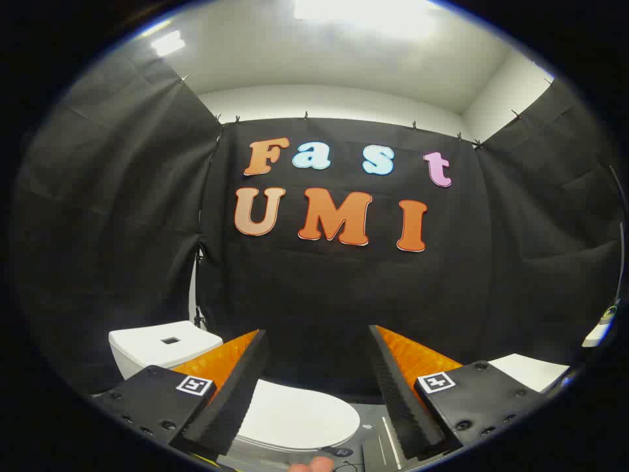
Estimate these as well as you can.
**Question:** Say which is more distant from the camera: pixel [301, 290] or pixel [232, 105].
**Answer:** As for pixel [301, 290] and pixel [232, 105], the farther away is pixel [232, 105].

**Question:** Can you tell how far pixel [268, 256] is from the camera?
**Answer:** The range from the camera to pixel [268, 256] is 1.27 metres.

**Question:** Which is the closer of the two, pixel [234, 298] or pixel [285, 85]?
**Answer:** Of pixel [285, 85] and pixel [234, 298], the one nearer the lens is pixel [234, 298].

**Question:** What's the spatial distance between pixel [232, 105] and pixel [431, 331]?
**Answer:** The direct distance between pixel [232, 105] and pixel [431, 331] works out to 2.92 metres.

